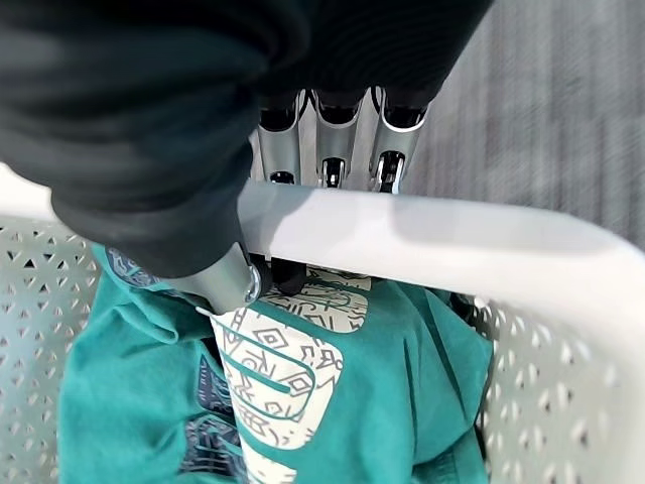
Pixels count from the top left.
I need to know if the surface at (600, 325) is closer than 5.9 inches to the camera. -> Yes.
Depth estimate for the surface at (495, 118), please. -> 510 millimetres.
